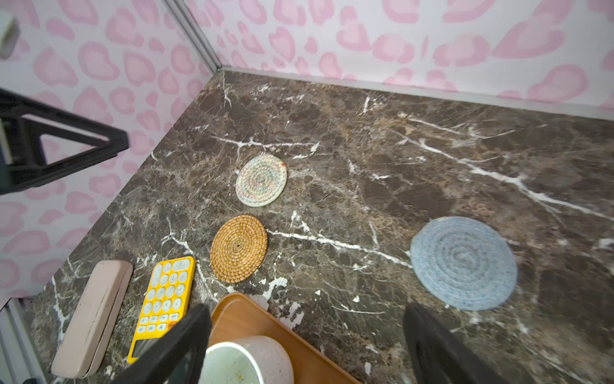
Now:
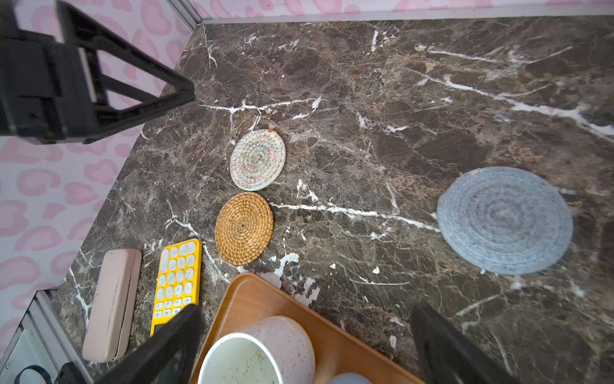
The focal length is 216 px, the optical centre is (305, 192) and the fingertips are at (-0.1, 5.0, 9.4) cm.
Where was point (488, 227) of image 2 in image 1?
[452, 267]
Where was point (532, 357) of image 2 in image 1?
out of view
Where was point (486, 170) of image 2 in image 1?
[451, 218]
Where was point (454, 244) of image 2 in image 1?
[423, 279]
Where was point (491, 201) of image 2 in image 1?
[454, 244]
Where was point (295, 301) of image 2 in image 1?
[280, 323]
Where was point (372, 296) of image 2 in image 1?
[351, 323]
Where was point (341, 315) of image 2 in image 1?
[322, 340]
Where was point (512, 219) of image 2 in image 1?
[470, 261]
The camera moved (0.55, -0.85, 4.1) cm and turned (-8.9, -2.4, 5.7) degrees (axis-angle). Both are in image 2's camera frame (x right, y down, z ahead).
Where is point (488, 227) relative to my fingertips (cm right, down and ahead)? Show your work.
Same point in image 1: (452, 267)
Lens distortion: small
Without the rotation = (452, 267) rotated by (8.9, 2.4, -5.7) degrees = (465, 218)
Disparity in x = 465 - 488 = -23 px
Pixels from centre = 465 - 305 = 160 px
Depth = (focal length × move right - pixels from centre × move ahead) / disparity = (216 × 0.55 - 160 × 4.1) / (-23) = (118.8 - 656) / (-23) = -537.2 / (-23) = 23.4 cm
Right of the camera ≈ 20.0 cm
Down from the camera ≈ 3.6 cm
From the fingertips = (right, down, depth) - fingertips = (20.0, 3.6, 23.4) - (-0.1, 5.0, 9.4) = (20.1, -1.4, 14.0) cm
Between the fingers? no
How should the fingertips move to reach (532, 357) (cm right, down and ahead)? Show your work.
Same point in image 1: out of view, so can't triangulate
Estimated depth ≈ 19.2 cm
Right of the camera ≈ 20.3 cm
Down from the camera ≈ 13.8 cm
From the fingertips = (right, down, depth) - fingertips = (20.3, 13.8, 19.2) - (-0.1, 5.0, 9.4) = (20.4, 8.8, 9.8) cm
Between the fingers? no
